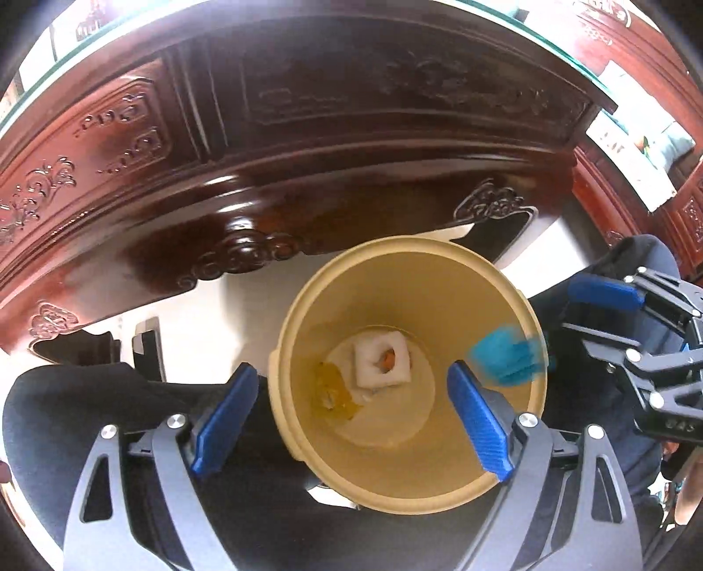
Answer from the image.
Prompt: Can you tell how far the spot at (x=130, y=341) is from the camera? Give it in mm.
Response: Estimated at 443 mm.

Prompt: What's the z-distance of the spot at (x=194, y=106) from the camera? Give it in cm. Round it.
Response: The camera is 12 cm from the spot at (x=194, y=106).

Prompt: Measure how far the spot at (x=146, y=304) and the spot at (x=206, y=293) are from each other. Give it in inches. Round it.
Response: roughly 12 in

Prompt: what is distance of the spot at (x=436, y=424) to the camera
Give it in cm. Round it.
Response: The camera is 41 cm from the spot at (x=436, y=424).

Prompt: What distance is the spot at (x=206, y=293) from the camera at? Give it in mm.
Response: 515 mm.

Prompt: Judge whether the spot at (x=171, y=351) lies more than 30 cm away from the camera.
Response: yes

